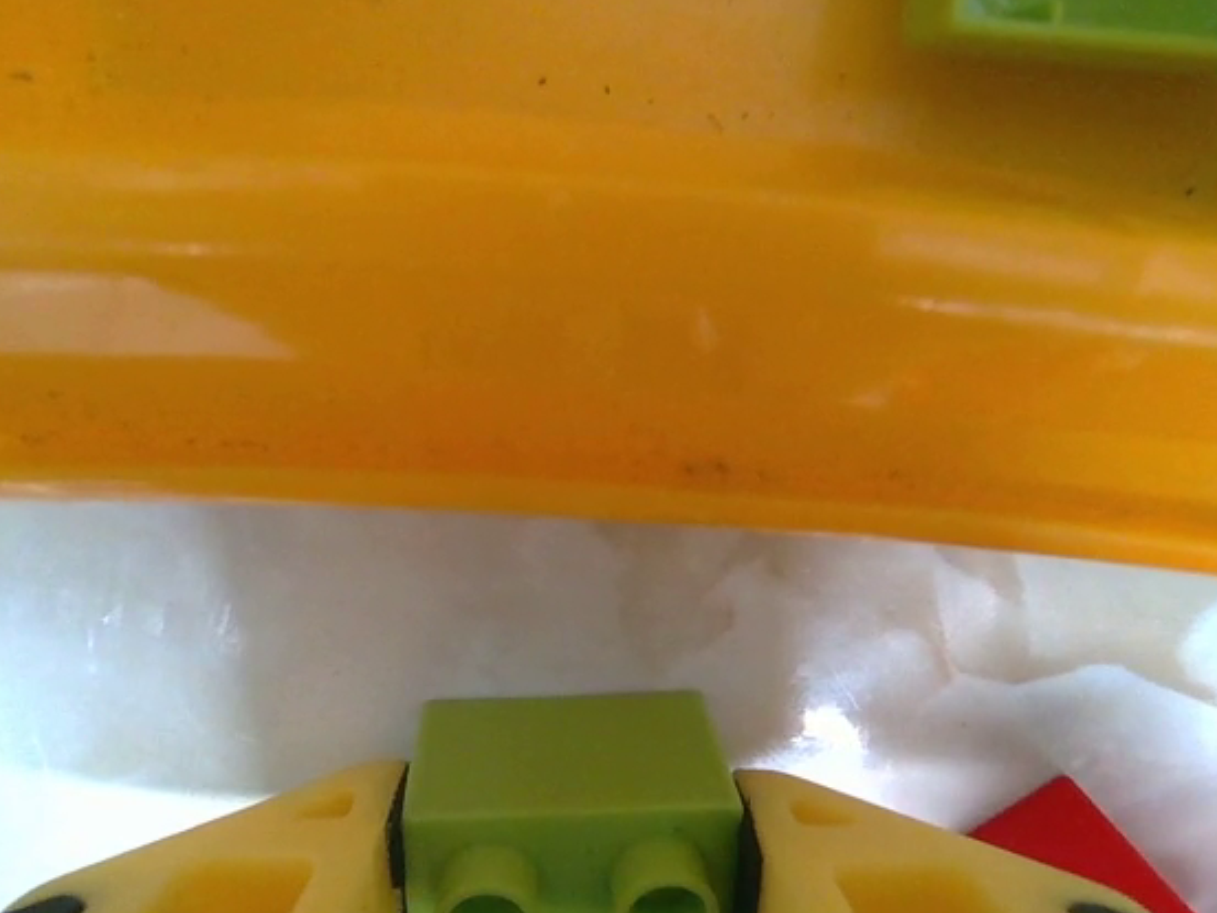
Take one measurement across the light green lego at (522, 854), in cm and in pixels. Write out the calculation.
Physical size ~ 3.0 cm
Edge pixels: (406, 854), (733, 854)
Size in the image = 733 - 406 = 327 px
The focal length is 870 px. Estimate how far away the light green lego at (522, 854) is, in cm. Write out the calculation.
Depth = focal length * physical size / size in the image = 870 * 3.0 / 327 = 8.0 cm
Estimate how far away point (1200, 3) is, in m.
0.063
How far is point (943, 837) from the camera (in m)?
0.074
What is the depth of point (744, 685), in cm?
9.7
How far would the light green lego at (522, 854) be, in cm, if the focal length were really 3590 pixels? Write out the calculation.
Depth = focal length * physical size / size in the image = 3590 * 3.0 / 327 = 32.9 cm
